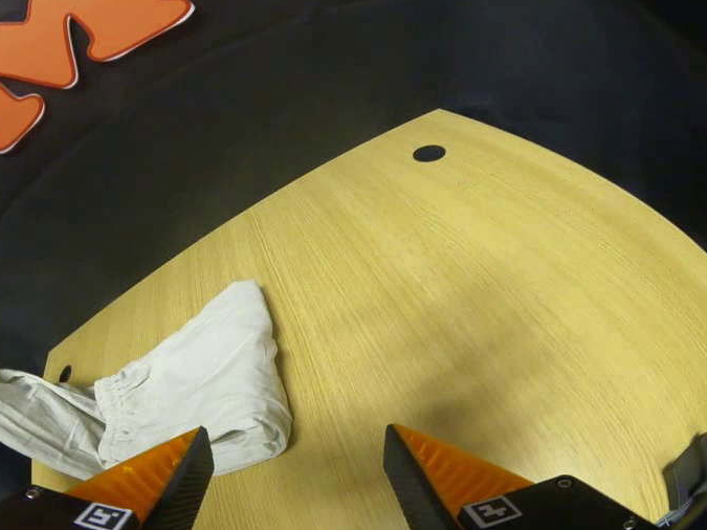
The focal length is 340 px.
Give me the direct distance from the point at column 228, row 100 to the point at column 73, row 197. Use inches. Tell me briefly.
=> About 12.4 inches apart.
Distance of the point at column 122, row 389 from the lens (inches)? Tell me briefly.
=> Looks like 13.6 inches.
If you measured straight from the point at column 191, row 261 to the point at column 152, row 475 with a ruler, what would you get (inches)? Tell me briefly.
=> That's roughly 22.3 inches.
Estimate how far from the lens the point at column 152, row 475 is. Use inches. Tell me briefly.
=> I'd say 3.2 inches.
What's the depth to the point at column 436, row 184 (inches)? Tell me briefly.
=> Somewhere near 18.3 inches.
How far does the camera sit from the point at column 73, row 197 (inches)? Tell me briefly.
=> It's roughly 15.9 inches from the lens.
